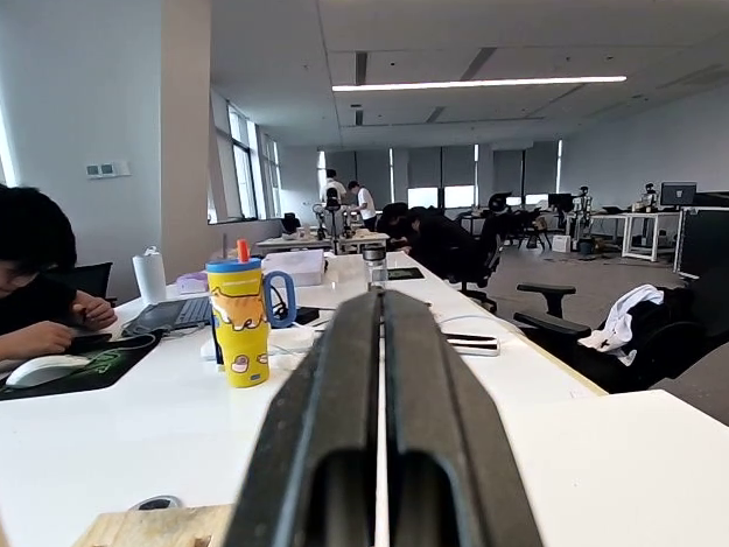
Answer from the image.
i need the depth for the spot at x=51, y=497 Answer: 35.6cm
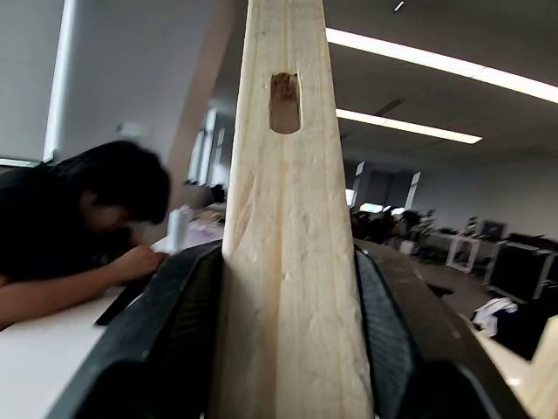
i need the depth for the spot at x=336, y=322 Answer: 6.9cm
